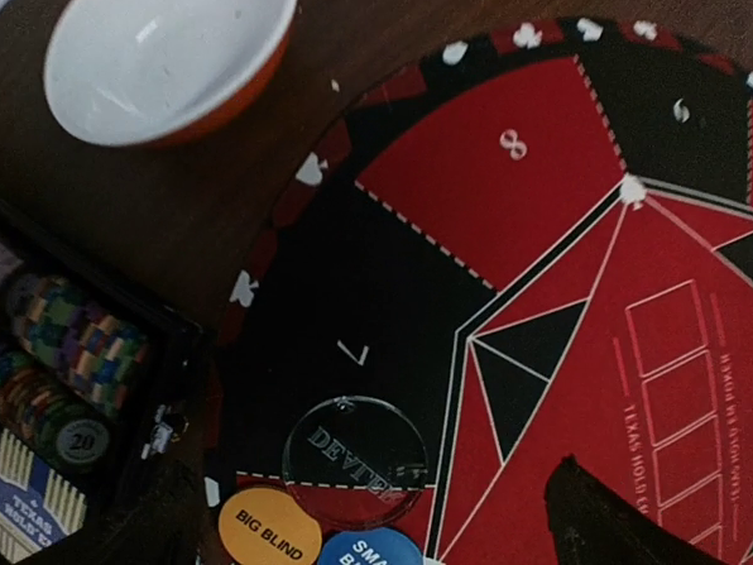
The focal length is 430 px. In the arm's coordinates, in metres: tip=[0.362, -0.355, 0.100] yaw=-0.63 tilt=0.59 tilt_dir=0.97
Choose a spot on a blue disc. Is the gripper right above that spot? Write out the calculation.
Blue disc: at (378, 546)
Where the gripper would land: (379, 427)
Error right in the image ≈ -0.001 m
Error up in the image ≈ -0.058 m
Image right, in the arm's axes = (cos(yaw), sin(yaw)) = (cos(-0.63), sin(-0.63)) = (0.808, -0.589)
Image up, in the arm's axes = (-sin(yaw), cos(yaw)) = (0.589, 0.808)
Move = error right × image right + error up × image up = -0.001 × (0.808, -0.589) + (-0.058) × (0.589, 0.808) = (-0.035, -0.046) m
Target = tip + move = (0.362, -0.355) + (-0.035, -0.046) = (0.327, -0.401) m
Length of the move = √((-0.035)² + (-0.046)²) = 0.058 m
Lined up (within 0.02 m)? 0.058 ≥ 0.02, so no
